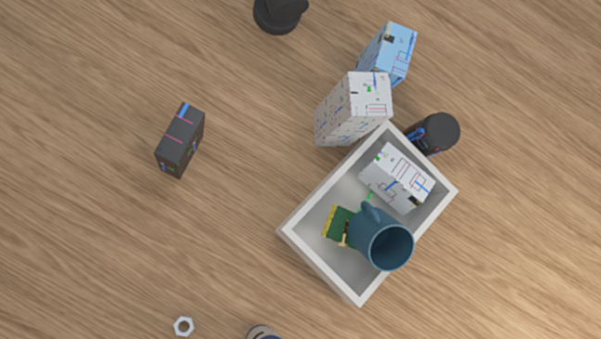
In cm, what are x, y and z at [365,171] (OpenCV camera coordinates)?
(12.5, 0.4, 92.2)

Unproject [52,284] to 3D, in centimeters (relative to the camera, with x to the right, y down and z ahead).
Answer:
(-43.2, 20.1, 82.1)

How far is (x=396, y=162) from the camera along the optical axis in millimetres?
906

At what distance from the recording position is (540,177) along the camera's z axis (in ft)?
3.512

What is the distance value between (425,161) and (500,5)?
471 mm

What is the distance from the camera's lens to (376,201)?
0.974 m

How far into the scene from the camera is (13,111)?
852 millimetres

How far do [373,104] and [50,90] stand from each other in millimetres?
592

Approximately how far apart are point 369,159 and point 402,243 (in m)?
0.197

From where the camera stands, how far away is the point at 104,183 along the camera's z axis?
86.7 centimetres

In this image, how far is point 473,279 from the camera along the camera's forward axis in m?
0.996

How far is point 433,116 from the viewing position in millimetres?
905

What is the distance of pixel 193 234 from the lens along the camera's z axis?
2.911ft

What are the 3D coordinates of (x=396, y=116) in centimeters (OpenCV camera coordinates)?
(20.5, -11.3, 101.8)

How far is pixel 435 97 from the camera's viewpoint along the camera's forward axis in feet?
3.433
